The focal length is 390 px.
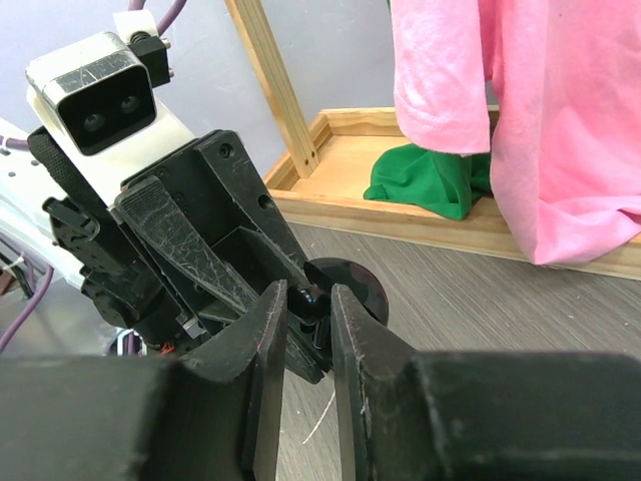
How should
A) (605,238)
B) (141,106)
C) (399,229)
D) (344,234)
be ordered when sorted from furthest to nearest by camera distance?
(344,234), (399,229), (605,238), (141,106)

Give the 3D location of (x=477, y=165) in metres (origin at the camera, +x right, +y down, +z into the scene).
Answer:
(0.189, -0.092, 0.457)

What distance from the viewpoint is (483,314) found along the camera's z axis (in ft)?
1.313

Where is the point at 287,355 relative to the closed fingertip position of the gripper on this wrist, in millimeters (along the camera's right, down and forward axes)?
(-10, 31, 27)

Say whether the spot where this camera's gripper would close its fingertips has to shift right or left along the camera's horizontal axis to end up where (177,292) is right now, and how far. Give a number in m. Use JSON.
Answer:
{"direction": "left", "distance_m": 0.074}

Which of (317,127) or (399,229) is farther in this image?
(317,127)

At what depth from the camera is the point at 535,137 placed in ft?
0.868

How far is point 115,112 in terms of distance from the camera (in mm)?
176

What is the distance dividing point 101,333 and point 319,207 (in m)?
0.362

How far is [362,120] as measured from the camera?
0.672m

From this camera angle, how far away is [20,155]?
0.304 m

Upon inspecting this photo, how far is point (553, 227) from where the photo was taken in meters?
0.349

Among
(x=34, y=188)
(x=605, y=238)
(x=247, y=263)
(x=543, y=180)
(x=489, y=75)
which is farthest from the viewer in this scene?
(x=543, y=180)

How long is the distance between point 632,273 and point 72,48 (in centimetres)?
46.6

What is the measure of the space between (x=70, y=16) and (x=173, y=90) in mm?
157

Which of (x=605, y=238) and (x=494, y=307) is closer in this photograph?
(x=605, y=238)

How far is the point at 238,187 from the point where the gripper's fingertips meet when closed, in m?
0.076

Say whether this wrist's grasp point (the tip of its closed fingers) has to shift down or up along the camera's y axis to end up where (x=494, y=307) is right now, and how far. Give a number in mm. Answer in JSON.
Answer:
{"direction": "down", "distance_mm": 46}

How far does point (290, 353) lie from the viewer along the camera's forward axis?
0.569ft

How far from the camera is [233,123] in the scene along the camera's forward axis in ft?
2.250

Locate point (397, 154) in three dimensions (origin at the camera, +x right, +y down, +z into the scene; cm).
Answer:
(12.4, -13.7, 59.7)

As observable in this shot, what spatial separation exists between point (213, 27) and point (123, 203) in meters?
0.525

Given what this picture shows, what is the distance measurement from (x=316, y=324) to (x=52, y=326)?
0.613 meters

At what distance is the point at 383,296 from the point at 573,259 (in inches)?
11.04

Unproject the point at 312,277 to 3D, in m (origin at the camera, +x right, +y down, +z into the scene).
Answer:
(-0.001, 0.014, 0.178)

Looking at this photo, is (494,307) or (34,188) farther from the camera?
(494,307)

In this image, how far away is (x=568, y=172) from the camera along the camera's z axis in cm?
39.9
